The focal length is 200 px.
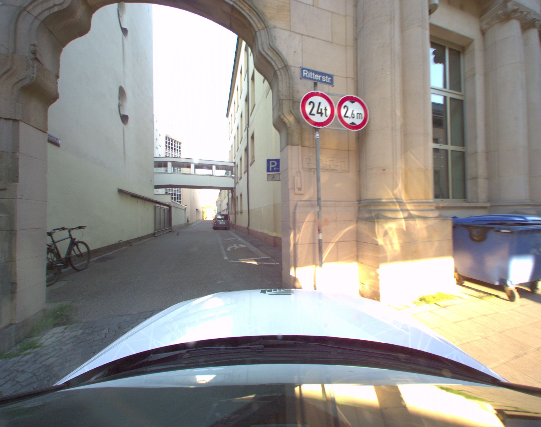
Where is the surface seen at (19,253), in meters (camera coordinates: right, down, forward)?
(-2.96, 0.47, 2.36)

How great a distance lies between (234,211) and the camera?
23.4m

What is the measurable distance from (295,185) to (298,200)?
0.26 meters

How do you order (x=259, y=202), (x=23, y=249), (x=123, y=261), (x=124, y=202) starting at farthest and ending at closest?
(x=259, y=202), (x=124, y=202), (x=123, y=261), (x=23, y=249)

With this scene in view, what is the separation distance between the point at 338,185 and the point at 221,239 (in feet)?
28.8

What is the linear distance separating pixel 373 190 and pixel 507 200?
12.0 feet

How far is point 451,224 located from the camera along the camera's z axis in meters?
3.91

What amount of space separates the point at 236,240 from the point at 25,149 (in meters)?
8.89

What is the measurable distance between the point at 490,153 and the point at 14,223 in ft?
27.9

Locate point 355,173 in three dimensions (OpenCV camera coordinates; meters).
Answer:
(1.53, -0.72, 3.79)

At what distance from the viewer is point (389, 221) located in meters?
3.25

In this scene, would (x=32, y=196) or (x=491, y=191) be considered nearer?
(x=32, y=196)

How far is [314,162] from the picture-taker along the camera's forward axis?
3287 mm

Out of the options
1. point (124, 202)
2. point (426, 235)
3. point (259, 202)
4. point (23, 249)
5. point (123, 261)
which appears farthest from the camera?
point (259, 202)

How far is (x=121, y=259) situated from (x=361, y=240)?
6.44 m

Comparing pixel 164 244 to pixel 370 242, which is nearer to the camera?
pixel 370 242

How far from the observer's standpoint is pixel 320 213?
3.46m

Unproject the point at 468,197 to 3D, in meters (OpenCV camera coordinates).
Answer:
(4.72, -0.35, 4.92)

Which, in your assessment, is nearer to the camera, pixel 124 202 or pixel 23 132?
pixel 23 132

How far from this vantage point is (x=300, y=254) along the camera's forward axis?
330cm

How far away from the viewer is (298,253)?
10.8 feet

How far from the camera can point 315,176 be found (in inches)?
129

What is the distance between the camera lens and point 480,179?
4.86 m
